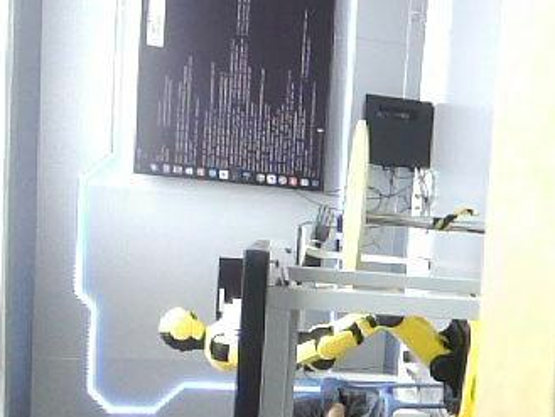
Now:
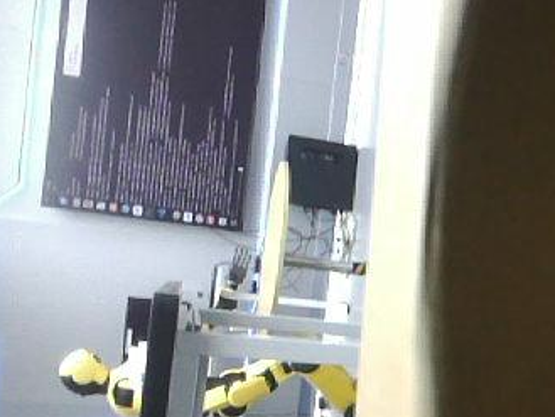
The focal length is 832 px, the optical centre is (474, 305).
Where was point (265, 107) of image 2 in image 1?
[342, 66]
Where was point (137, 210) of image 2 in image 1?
[223, 174]
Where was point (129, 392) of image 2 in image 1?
[224, 347]
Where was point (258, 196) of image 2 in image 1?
[338, 157]
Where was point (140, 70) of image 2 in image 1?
[220, 37]
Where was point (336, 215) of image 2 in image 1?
[414, 172]
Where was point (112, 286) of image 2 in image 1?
[203, 247]
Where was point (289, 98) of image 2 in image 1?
[364, 58]
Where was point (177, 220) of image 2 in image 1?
[262, 182]
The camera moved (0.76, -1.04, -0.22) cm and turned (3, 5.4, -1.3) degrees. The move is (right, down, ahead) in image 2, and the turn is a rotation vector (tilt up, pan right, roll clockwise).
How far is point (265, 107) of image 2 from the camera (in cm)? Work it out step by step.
Match in image 1: (342, 66)
Lens distortion: small
Corrected for the turn = (342, 66) rotated by (-3, -5.4, 1.3) degrees = (268, 105)
Shift in x = 268 - 265 = 3 px, too small to triangulate
Depth ≈ 427.6 cm
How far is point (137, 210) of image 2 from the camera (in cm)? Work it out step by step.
Match in image 1: (223, 174)
Lens distortion: small
Corrected for the turn = (223, 174) rotated by (-3, -5.4, 1.3) degrees = (140, 208)
Shift in x = 140 - 137 = 3 px, too small to triangulate
Depth ≈ 412.4 cm
